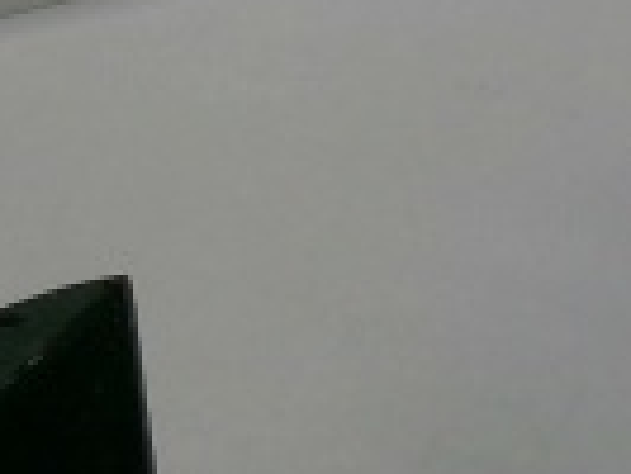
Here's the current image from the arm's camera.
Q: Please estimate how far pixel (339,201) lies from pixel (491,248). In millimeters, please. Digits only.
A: 36
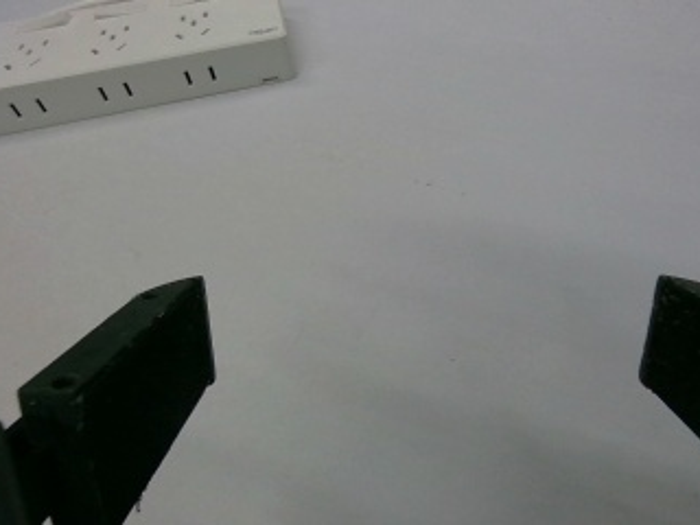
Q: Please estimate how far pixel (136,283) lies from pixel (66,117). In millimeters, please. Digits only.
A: 133
